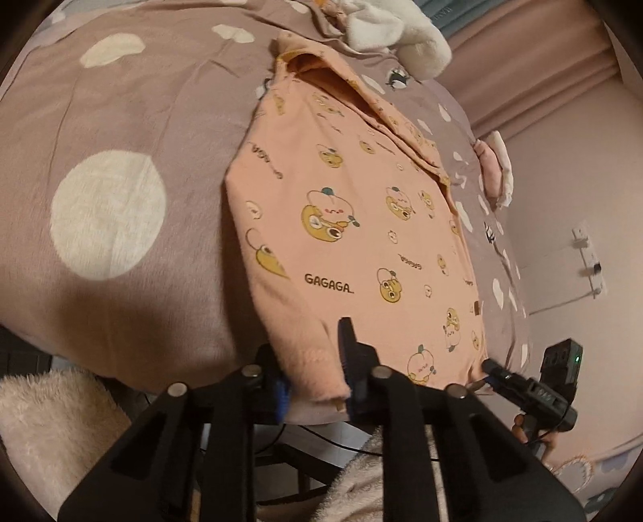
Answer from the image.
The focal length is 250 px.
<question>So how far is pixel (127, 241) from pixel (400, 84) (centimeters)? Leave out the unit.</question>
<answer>72.9</answer>
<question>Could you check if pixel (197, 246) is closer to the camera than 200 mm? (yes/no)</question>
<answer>Yes</answer>
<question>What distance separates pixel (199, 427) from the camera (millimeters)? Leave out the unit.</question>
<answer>62</answer>
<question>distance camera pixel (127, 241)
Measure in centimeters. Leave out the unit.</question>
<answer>8.5</answer>
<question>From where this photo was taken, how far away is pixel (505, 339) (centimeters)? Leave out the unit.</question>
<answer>36.8</answer>
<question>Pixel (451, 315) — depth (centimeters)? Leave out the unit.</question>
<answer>23.4</answer>
